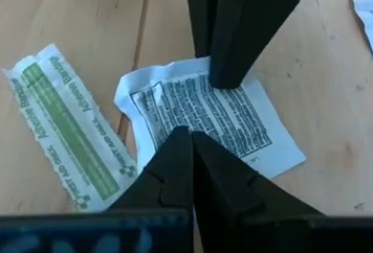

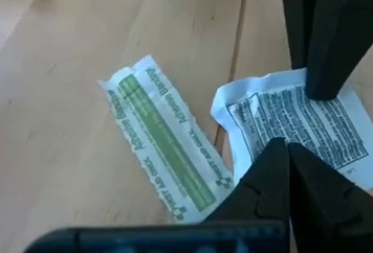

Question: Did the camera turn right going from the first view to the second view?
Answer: no

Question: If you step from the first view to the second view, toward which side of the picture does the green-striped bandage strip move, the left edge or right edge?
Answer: right edge

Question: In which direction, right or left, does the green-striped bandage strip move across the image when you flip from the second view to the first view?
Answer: left

